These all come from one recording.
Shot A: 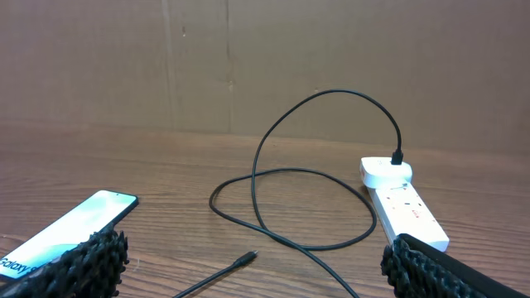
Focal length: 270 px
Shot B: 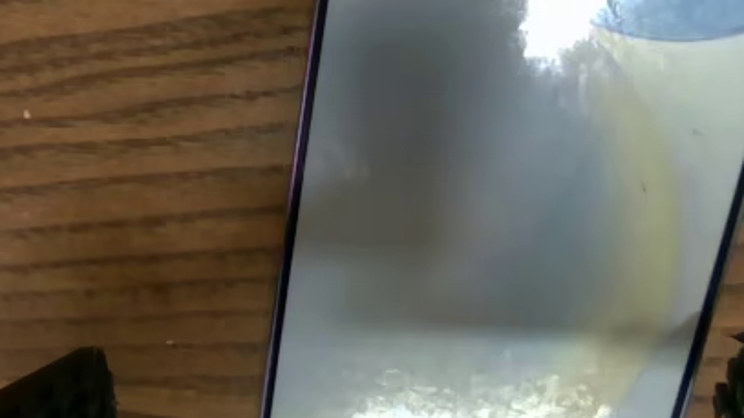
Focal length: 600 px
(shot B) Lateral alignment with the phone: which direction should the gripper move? right
